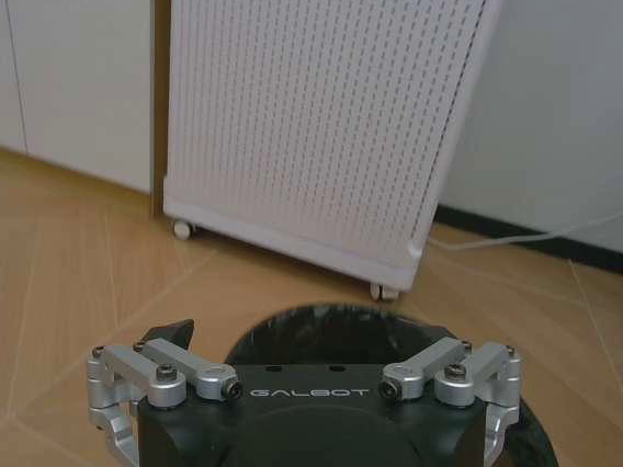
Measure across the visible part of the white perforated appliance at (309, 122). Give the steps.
Real size ≈ 54.9 cm
Edges: (169, 118), (460, 128)
Size in the image = sqrt((460 - 169)^2 + (128 - 118)^2) = 291 px
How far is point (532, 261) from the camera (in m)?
1.110
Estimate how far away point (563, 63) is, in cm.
101.5
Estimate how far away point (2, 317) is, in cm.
69.3
